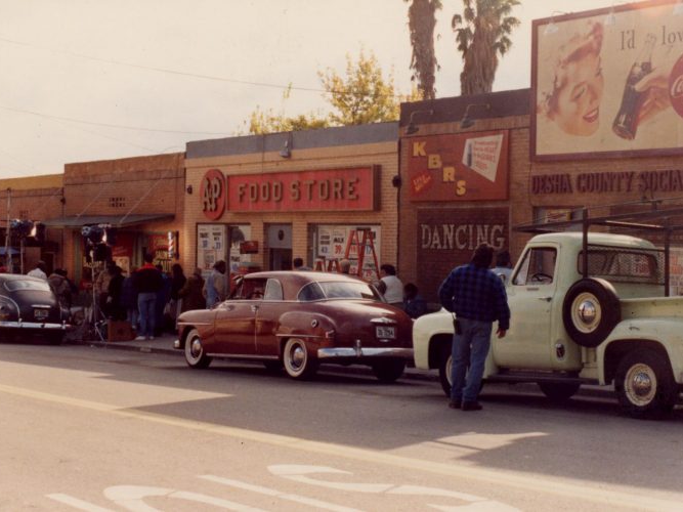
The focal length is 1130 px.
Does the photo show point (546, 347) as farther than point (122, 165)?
No

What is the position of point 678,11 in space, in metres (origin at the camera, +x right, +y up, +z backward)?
(5.67, 4.11, -18.86)

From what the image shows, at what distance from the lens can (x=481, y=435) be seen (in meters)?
10.3

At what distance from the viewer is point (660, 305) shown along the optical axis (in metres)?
11.6

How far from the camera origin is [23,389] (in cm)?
1377

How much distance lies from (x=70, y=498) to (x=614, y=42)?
49.2 ft

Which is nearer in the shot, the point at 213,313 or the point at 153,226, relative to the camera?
the point at 213,313

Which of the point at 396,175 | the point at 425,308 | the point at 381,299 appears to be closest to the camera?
the point at 381,299

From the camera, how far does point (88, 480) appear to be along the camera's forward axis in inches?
316

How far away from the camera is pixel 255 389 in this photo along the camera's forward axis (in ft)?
47.5

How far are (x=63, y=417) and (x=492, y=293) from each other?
4754 mm

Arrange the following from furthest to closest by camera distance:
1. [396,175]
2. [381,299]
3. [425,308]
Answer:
[396,175] > [425,308] > [381,299]

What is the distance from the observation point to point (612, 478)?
798cm

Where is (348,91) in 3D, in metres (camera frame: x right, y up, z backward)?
(0.38, 8.66, -59.32)

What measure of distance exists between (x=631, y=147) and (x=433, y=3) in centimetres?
2200

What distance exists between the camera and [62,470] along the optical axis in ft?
27.7

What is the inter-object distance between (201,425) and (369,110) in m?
49.2

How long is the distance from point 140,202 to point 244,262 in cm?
611

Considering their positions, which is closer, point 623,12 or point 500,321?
point 500,321

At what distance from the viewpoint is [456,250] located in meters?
23.0

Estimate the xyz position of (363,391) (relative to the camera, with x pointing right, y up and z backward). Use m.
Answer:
(0.28, -1.75, -14.54)

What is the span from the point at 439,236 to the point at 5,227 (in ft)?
74.4

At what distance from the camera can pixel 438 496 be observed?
737 centimetres
